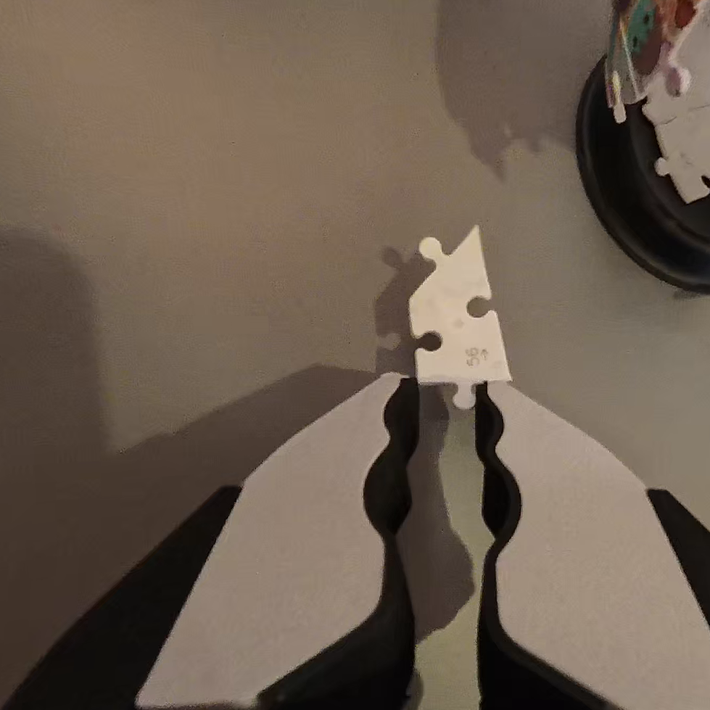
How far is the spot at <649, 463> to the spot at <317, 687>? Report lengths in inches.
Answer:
Approx. 5.6 in.
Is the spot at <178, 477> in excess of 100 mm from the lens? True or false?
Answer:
True.
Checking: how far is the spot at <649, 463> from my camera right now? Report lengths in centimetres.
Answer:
Approx. 16.7 cm.
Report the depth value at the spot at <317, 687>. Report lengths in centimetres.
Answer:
Approx. 6.2 cm.
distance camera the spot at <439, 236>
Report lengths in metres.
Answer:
Approx. 0.174 m.
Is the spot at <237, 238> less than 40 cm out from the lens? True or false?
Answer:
True.
